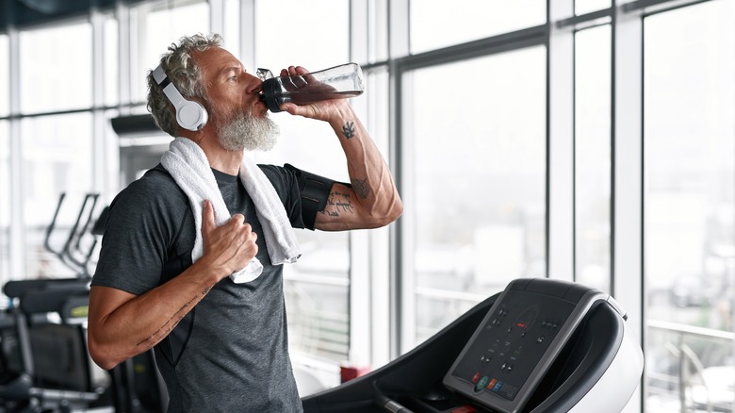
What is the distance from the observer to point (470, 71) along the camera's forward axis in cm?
380

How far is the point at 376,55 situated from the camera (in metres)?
3.66

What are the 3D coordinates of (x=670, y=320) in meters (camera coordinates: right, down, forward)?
(1.45, 0.54, 3.42)

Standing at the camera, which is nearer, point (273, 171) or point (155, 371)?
point (273, 171)

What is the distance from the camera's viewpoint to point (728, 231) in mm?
3408

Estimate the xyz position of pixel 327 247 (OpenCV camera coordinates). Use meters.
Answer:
(-0.24, 0.25, 4.37)

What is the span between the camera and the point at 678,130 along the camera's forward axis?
291 centimetres

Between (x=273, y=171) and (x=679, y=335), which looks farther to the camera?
(x=679, y=335)

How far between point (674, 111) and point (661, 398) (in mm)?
1318

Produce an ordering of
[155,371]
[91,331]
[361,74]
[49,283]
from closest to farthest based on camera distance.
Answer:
[91,331] < [361,74] < [155,371] < [49,283]

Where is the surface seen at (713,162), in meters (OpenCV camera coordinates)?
(1.55, -0.20, 3.20)

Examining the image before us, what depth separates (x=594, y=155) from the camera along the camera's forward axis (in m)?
2.84

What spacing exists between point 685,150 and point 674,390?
3.77ft

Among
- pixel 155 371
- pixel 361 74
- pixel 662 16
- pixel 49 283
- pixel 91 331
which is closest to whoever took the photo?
pixel 91 331

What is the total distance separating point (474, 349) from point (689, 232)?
2084mm

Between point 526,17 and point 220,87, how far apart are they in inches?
74.3

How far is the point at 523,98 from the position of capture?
3.69 metres

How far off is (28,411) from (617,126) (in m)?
3.63

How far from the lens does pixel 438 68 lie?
3.49 metres

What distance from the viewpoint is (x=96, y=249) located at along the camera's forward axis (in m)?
4.88

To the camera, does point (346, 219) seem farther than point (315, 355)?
No

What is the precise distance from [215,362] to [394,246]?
2304 mm

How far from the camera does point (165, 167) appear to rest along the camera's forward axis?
4.71 feet
